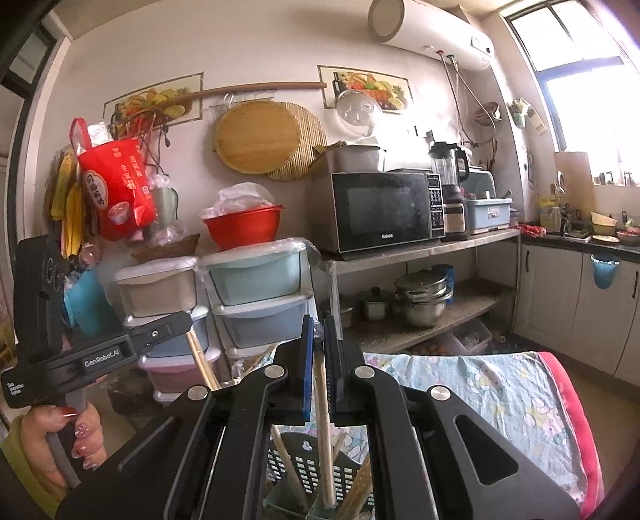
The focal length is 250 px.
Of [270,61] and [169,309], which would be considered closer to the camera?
[169,309]

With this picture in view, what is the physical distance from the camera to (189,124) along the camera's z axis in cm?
86.8

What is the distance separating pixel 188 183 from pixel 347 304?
882 mm

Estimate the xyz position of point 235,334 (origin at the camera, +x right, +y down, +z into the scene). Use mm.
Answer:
(-273, 238, 764)

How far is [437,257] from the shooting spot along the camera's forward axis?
4.319ft

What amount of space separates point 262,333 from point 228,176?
659 millimetres

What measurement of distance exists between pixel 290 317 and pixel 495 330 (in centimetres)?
117.7

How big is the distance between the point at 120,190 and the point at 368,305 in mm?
1122

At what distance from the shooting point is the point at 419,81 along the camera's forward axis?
3.740 ft

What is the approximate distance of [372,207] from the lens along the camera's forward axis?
2.555 feet

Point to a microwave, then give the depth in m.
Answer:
(384, 210), 0.794 m

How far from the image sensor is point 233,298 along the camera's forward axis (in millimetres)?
740

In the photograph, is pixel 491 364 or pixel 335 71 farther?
pixel 335 71

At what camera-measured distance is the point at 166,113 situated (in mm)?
823

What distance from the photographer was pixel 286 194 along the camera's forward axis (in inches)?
40.95

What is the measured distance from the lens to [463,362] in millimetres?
468

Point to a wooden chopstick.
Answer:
(325,424)

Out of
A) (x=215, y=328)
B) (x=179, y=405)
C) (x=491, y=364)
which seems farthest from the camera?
(x=215, y=328)

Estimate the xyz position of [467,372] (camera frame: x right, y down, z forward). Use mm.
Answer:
(330, 242, 430)
